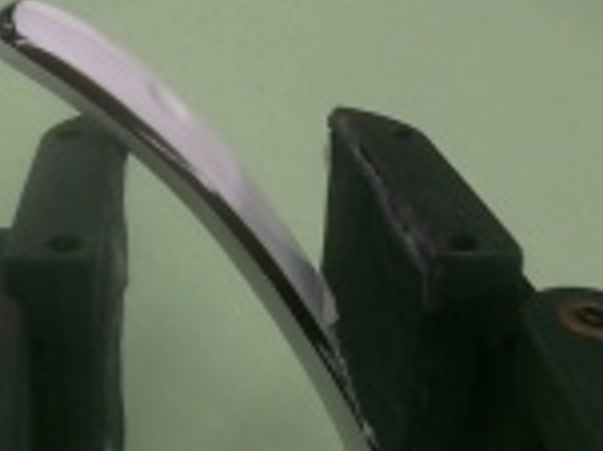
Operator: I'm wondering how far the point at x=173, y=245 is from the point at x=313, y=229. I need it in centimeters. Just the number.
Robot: 3.3
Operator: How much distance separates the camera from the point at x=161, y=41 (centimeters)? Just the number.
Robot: 19.6
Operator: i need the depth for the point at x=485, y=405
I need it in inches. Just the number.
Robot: 3.2
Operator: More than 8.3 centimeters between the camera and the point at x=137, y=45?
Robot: Yep
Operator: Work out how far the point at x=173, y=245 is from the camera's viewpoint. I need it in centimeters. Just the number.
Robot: 16.2
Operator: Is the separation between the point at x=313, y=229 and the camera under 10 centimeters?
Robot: Nope
